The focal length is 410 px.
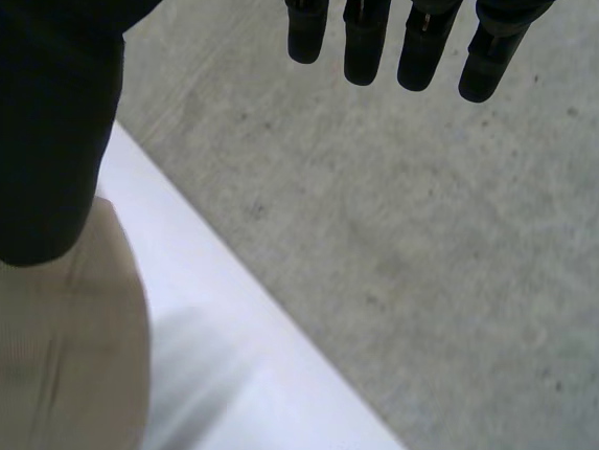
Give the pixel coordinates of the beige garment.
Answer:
(31, 369)

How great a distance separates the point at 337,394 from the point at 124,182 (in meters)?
0.38

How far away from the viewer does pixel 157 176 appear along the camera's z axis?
604 mm

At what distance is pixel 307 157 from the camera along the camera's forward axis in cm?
57.4

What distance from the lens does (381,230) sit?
22.00 inches

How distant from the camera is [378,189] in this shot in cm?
55.5

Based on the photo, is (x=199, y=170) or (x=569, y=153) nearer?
(x=569, y=153)

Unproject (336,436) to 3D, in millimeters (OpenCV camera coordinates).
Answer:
(40, 233, 455)

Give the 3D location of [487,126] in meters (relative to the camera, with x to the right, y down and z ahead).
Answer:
(0.235, -0.124, 0.517)

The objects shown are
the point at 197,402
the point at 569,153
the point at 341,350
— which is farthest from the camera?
the point at 341,350

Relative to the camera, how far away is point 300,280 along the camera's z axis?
59.2 cm

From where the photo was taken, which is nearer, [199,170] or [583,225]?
[583,225]

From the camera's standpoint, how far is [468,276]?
53.7 cm

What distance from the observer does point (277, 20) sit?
0.57 metres

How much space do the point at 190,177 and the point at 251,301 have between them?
215 millimetres

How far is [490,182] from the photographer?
0.52 meters

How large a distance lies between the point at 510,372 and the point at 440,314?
0.11 m

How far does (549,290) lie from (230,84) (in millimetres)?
506
